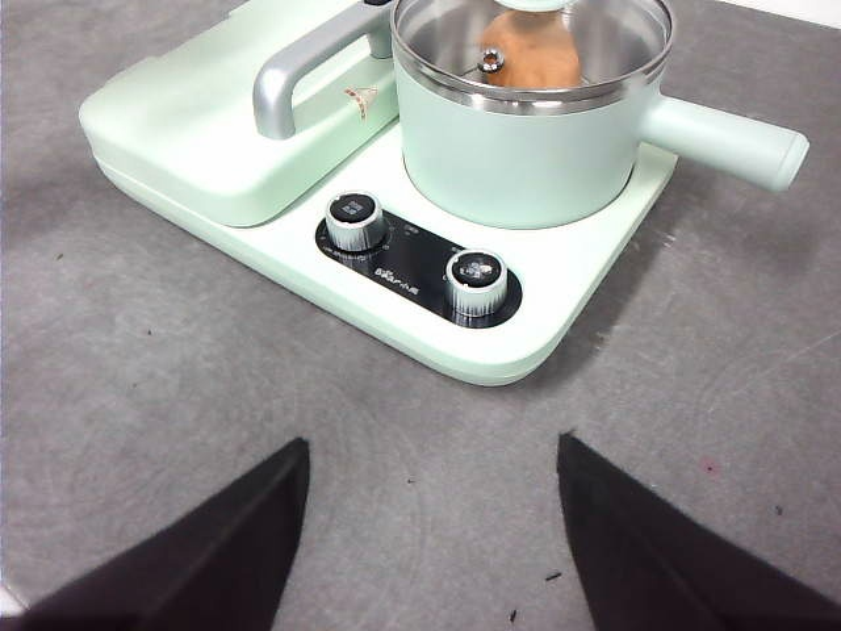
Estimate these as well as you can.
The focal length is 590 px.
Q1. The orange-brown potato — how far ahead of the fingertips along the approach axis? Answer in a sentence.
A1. It's 10.4 in.

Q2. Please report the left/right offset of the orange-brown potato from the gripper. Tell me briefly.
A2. 2.3 in right to line up with the orange-brown potato.

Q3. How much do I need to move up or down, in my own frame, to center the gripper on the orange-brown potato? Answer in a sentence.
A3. Jog 3.7 in up.

